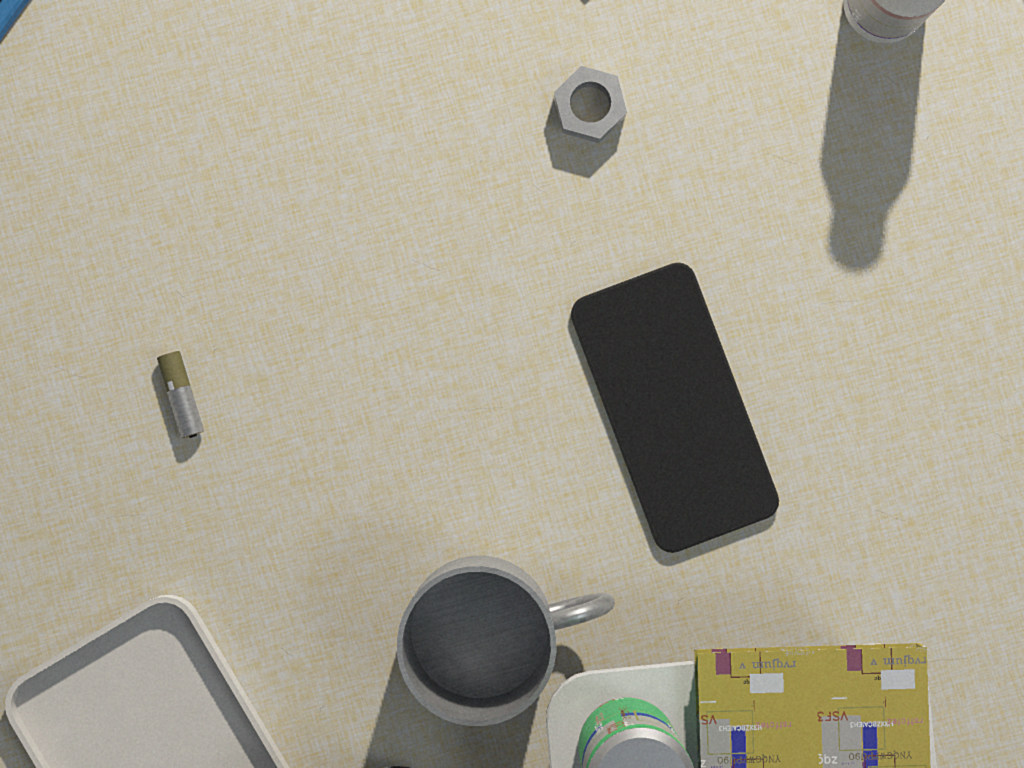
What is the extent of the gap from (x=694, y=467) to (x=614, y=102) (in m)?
0.219

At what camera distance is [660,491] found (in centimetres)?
128.4

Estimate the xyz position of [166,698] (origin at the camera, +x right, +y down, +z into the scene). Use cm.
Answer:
(-20.4, 18.6, 128.6)

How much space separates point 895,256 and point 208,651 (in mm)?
470

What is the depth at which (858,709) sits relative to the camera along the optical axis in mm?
1158

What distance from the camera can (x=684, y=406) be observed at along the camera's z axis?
1.285m

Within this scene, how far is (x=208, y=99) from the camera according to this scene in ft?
4.258

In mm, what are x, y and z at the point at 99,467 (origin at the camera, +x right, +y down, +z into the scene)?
(-245, 50, 1292)

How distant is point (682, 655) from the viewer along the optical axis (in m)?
1.289

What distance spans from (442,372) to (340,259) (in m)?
0.091

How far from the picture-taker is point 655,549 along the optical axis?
129.1cm

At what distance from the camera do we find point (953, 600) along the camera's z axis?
1.290 metres

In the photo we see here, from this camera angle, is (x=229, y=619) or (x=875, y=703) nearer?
(x=875, y=703)

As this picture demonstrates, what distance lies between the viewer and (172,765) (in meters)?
1.285

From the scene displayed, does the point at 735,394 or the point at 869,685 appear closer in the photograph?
the point at 869,685

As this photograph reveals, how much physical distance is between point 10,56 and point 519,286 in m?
0.333
